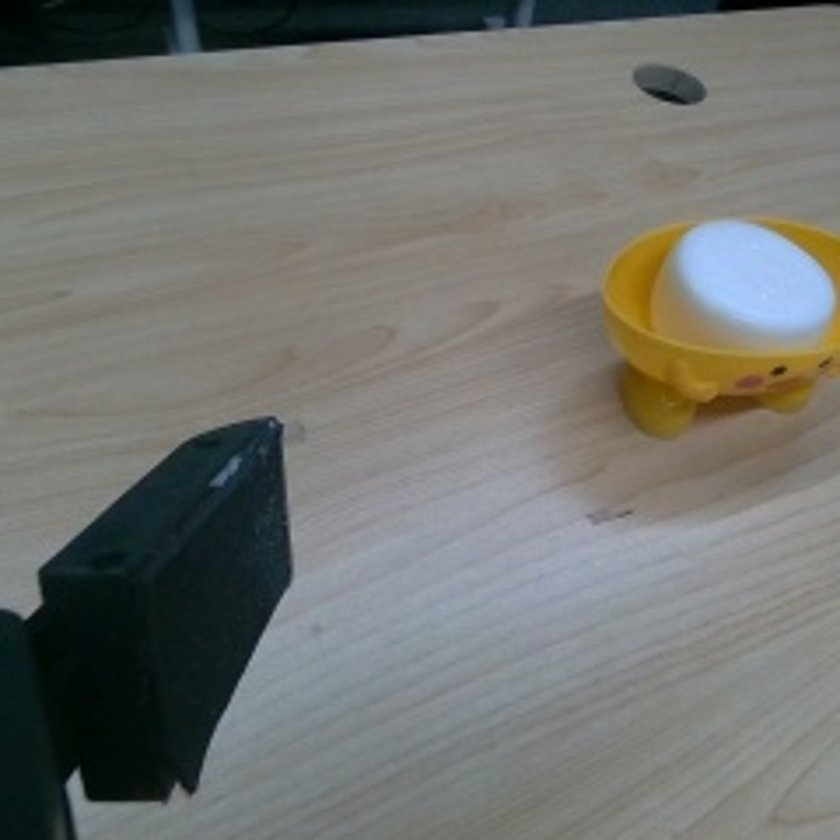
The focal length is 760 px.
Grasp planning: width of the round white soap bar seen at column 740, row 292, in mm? Around 64mm, I'd say.
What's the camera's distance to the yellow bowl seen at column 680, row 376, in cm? The depth is 27.2cm.
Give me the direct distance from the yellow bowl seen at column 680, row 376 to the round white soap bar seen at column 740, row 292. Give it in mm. Estimated: 37mm.
